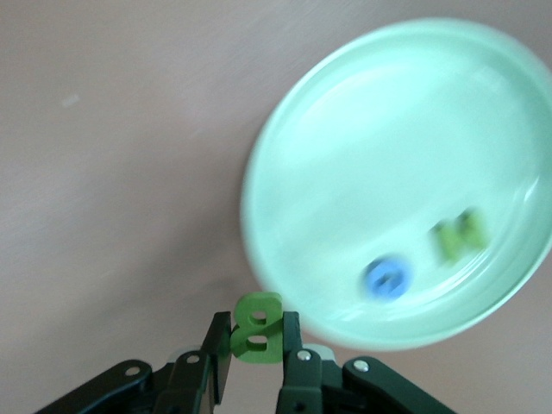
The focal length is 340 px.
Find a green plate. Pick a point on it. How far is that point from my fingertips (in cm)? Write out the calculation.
Where the fingertips would meet: at (255, 329), depth: about 16.4 cm
Green plate: at (418, 127), depth: about 20.7 cm
Ahead = object depth - fingertip depth = 20.7 - 16.4 = 4.3 cm
Right of the fingertips: about 9.9 cm
Down from the fingertips: about -11.0 cm
Distance = sqrt(ahead^2 + right^2 + down^2) = sqrt(4.3^2 + 9.9^2 + (-11.0)^2) = 15.4 cm
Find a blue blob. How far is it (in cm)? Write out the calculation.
Pixel: (388, 279)
Edges: (365, 278), (411, 278)
Apparent size = 411 - 365 = 46 px
Real size: about 3.3 cm
Depth = focal length * real size / apparent size = 340 * 3.3 / 46 = 24.4 cm
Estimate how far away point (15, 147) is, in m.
0.195
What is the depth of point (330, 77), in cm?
18.5
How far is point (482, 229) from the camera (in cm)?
22.6
